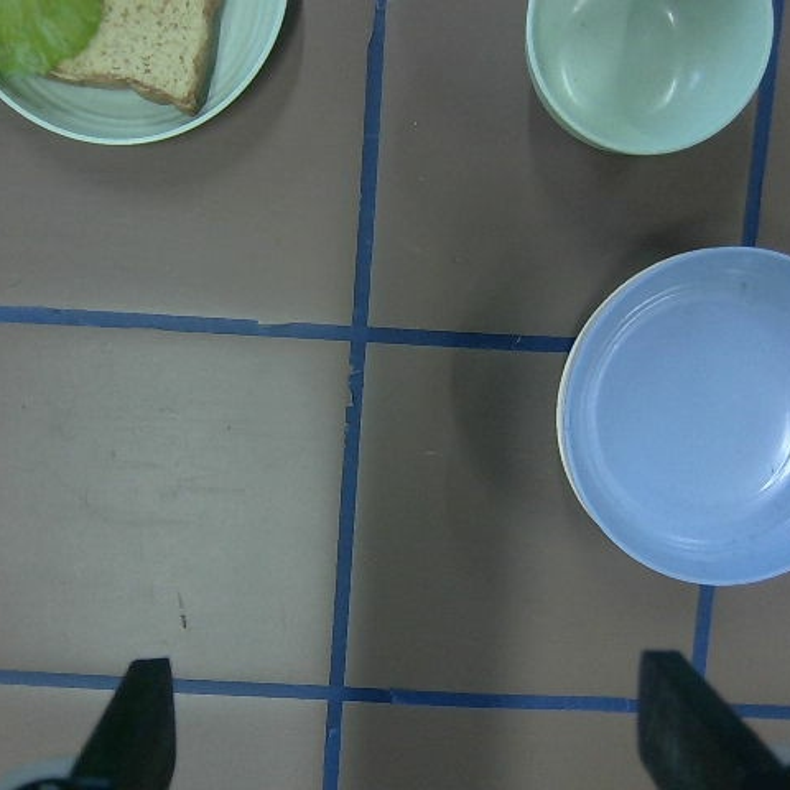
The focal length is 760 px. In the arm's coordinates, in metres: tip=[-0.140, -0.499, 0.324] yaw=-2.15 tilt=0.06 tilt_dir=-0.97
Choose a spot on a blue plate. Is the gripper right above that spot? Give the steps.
Blue plate: at (711, 423)
Going straight down, the gripper lands at: (354, 454)
Gap right in the image ≈ 0.229 m
Gap up in the image ≈ 0.017 m
Image right, in the arm's axes = (cos(yaw), sin(yaw)) = (cos(-2.15), sin(-2.15)) = (-0.547, -0.837)
Image up, in the arm's axes = (-sin(yaw), cos(yaw)) = (0.837, -0.547)
Move = gap right × image right + gap up × image up = 0.229 × (-0.547, -0.837) + 0.017 × (0.837, -0.547) = (-0.111, -0.201) m
Target = tip + move = (-0.140, -0.499) + (-0.111, -0.201) = (-0.251, -0.700) m
Distance to move = √((-0.111)² + (-0.201)²) = 0.230 m
Lined up (within 0.02 m)? 0.230 ≥ 0.02, so no
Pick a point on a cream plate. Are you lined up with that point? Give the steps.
Cream plate: at (104, 116)
Going straight down, the gripper lands at: (354, 454)
Gap right in the image ≈ -0.148 m
Gap up in the image ≈ 0.213 m
Image right, in the arm's axes = (cos(yaw), sin(yaw)) = (cos(-2.15), sin(-2.15)) = (-0.547, -0.837)
Image up, in the arm's axes = (-sin(yaw), cos(yaw)) = (0.837, -0.547)
Move = gap right × image right + gap up × image up = -0.148 × (-0.547, -0.837) + 0.213 × (0.837, -0.547) = (0.259, 0.007) m
Target = tip + move = (-0.140, -0.499) + (0.259, 0.007) = (0.119, -0.492) m
Distance to move = √(0.259² + 0.007²) = 0.259 m
Lined up (within 0.02 m)? 0.259 ≥ 0.02, so no
